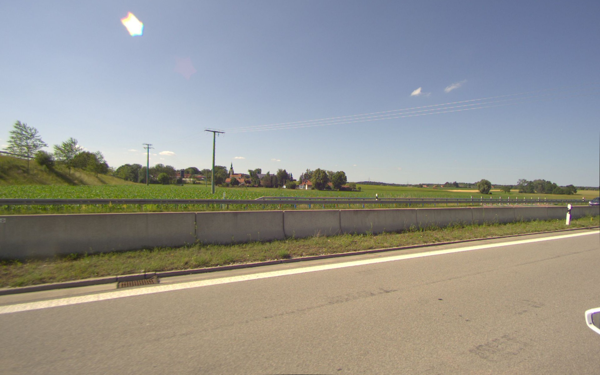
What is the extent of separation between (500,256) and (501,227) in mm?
5690

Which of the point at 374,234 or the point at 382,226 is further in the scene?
the point at 382,226

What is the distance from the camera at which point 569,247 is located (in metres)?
8.73

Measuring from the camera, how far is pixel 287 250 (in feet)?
23.6

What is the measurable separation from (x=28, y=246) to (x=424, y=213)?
444 inches

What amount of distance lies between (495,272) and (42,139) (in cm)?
8222

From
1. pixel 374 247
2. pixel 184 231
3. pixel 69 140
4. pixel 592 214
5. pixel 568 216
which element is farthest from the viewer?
pixel 69 140

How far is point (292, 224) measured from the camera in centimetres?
863

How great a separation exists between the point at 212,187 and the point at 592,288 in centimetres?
5860

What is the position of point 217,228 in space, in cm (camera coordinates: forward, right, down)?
(753, -208, 92)

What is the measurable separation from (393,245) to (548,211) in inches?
544

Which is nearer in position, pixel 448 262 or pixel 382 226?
pixel 448 262

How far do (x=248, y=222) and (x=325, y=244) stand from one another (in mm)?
2057

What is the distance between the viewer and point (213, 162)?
5940 centimetres

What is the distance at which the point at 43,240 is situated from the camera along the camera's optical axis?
5.82 m

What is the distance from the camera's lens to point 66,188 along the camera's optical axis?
3916 cm

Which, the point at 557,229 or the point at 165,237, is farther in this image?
the point at 557,229

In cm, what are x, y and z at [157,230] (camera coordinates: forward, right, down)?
(686, -323, 87)

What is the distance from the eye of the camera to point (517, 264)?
653 cm

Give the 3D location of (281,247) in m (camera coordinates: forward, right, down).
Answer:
(7.04, -0.47, 1.28)

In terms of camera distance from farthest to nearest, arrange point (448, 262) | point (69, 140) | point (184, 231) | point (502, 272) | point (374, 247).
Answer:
point (69, 140), point (374, 247), point (184, 231), point (448, 262), point (502, 272)

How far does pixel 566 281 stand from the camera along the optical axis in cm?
532

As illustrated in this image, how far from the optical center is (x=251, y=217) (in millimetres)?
8007
